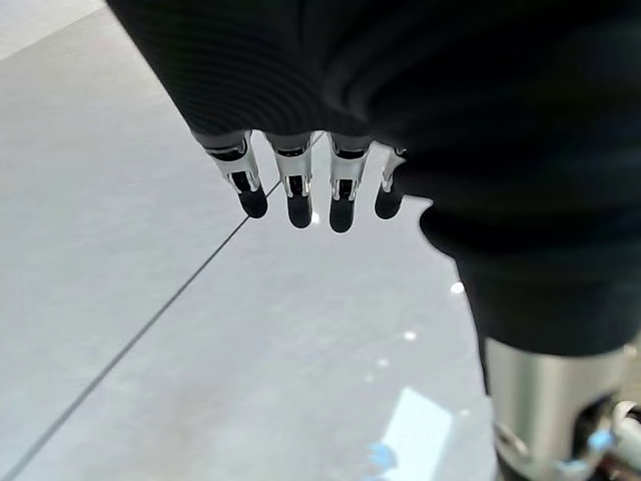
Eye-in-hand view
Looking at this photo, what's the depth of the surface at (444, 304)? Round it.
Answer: 66 cm
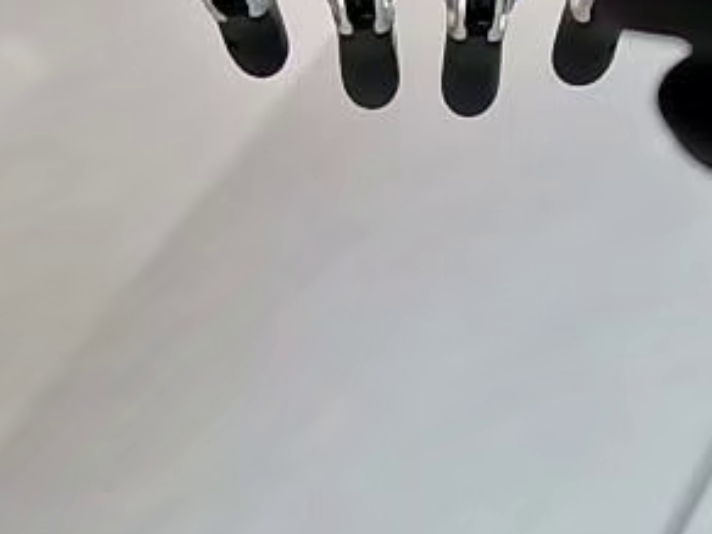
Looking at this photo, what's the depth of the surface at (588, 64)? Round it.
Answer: 15 cm
